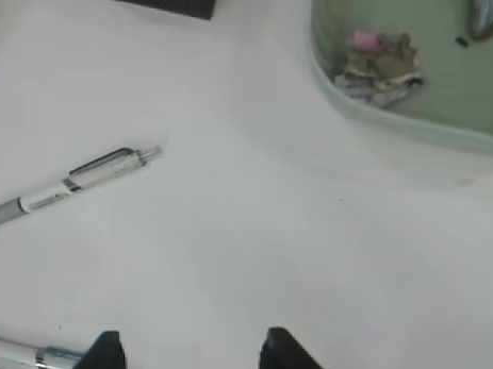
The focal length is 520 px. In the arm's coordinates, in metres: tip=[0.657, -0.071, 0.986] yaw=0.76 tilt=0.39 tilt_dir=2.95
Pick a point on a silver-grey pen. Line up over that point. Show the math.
Silver-grey pen: at (126, 160)
Where the gripper would land: (258, 242)
Error right in the picture: about -0.081 m
Error up in the picture: about 0.050 m
Picture right, in the arm's axes = (cos(yaw), sin(yaw)) = (cos(0.76), sin(0.76)) = (0.725, 0.689)
Picture up, in the arm's axes = (-sin(yaw), cos(yaw)) = (-0.689, 0.725)
Move = error right * picture right + error up * picture up = -0.081 * (0.725, 0.689) + 0.050 * (-0.689, 0.725) = (-0.093, -0.020) m
Goal = tip + move = (0.657, -0.071) + (-0.093, -0.020) = (0.564, -0.091) m
Distance to move = sqrt((-0.093)^2 + (-0.020)^2) = 0.095 m
Lined up before the move (within 0.02 m)? 0.095 >= 0.02, so no
